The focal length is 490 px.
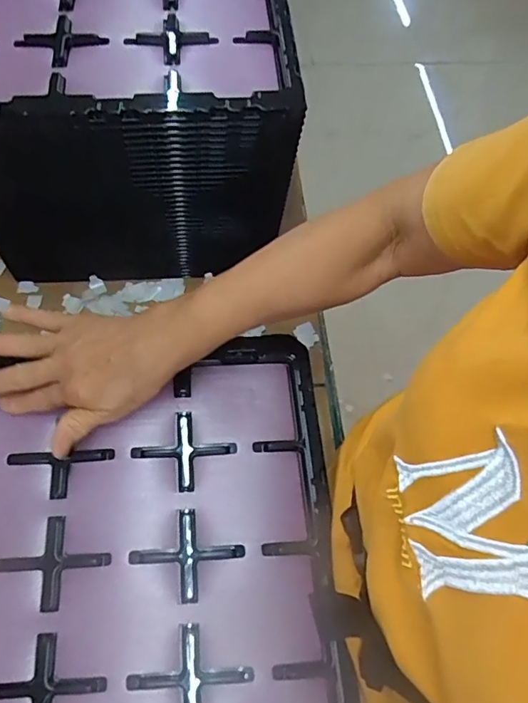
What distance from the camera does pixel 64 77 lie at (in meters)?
0.41

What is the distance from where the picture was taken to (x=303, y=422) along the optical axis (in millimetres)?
436

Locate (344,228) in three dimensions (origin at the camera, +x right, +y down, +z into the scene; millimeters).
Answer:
(59, -93, 379)

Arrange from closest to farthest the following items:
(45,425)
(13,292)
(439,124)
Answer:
(45,425) < (13,292) < (439,124)

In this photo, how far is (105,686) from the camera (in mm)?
342

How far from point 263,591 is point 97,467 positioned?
0.534 ft

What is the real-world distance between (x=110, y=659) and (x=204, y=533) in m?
0.11

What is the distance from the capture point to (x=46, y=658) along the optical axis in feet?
1.13

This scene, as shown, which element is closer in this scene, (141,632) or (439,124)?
(141,632)

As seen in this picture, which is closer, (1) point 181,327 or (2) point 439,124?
(1) point 181,327

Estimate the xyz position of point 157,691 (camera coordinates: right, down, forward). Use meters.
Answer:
(-0.077, 0.241, 0.347)

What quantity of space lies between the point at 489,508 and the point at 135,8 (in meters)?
0.50

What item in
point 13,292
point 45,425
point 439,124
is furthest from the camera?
point 439,124

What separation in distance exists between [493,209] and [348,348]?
108.1 cm

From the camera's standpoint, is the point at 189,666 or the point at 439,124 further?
the point at 439,124

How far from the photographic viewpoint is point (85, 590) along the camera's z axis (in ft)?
1.20

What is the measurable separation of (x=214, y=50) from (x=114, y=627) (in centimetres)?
49.3

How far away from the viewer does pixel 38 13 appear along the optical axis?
0.43 metres

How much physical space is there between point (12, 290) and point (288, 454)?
0.41m

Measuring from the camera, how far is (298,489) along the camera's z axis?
0.41m

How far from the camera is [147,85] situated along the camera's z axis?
16.26 inches

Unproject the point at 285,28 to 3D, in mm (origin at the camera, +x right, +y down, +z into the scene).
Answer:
(18, -290, 442)

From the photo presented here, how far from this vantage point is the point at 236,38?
449 mm
